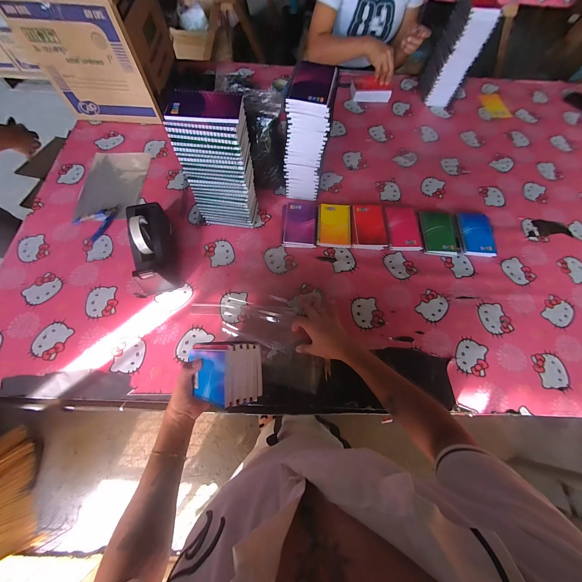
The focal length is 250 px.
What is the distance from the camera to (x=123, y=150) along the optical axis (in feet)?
2.657

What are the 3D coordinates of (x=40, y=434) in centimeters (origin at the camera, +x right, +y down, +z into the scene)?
(-119.6, 68.6, 119.9)

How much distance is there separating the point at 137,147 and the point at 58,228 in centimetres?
34.6

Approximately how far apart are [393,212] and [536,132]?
73.1cm

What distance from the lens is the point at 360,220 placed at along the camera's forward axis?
698mm

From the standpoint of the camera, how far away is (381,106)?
93.6cm

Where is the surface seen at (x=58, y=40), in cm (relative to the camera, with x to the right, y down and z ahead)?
(-61.7, -66.4, 66.7)

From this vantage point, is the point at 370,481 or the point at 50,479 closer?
the point at 370,481

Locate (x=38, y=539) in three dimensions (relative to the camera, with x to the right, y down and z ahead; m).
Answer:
(-1.093, 1.072, 1.087)

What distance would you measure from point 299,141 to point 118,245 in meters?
0.538

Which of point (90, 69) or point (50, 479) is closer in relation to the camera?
point (90, 69)

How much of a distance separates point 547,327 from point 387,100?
2.961 feet

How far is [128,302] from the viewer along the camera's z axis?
0.610 meters

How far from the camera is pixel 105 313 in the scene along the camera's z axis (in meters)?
0.599

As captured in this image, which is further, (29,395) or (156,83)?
(156,83)

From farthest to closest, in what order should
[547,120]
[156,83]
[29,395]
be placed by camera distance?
[547,120] → [156,83] → [29,395]

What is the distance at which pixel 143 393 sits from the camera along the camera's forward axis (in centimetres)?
52.9

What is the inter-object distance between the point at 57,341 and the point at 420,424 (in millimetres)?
765

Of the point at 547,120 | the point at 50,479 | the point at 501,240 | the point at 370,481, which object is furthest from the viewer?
the point at 50,479

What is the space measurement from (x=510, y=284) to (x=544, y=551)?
2.225 feet

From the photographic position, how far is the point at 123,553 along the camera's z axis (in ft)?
1.052

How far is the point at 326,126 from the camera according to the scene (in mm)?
531

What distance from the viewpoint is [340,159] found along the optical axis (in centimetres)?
82.2
